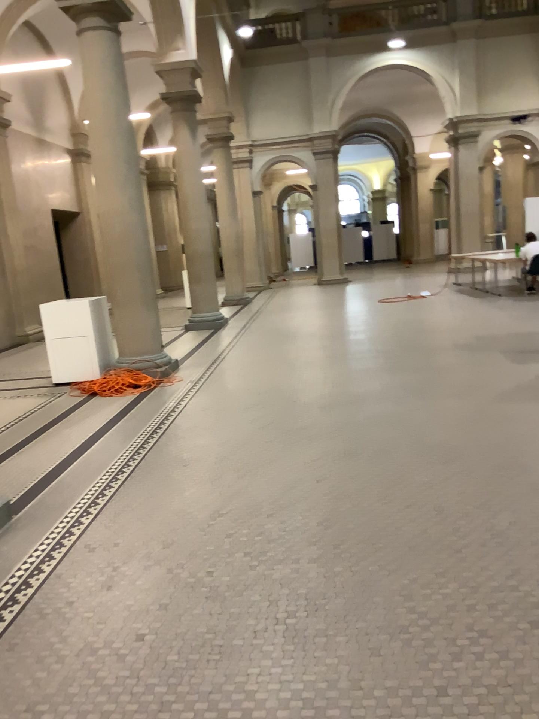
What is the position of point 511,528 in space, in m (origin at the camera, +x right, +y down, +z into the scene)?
(1.17, 0.85, 2.88)

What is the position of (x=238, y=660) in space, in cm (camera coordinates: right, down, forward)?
(-11, 111, 215)

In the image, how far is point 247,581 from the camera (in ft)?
8.66

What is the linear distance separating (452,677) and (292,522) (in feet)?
4.18

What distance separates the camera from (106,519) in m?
3.36

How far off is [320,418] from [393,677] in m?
2.90

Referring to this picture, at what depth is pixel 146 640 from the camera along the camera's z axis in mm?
2309

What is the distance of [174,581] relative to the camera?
269cm

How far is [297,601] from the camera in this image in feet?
8.08

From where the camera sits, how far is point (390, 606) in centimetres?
237

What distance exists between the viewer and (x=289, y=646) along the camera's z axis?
2201 millimetres

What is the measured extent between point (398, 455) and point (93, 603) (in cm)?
216

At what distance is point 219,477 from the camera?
3834mm

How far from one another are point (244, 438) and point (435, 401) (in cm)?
166

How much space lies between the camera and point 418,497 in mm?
3311

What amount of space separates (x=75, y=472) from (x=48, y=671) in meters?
2.05

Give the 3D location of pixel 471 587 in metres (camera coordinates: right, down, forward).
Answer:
(0.83, 0.97, 2.44)
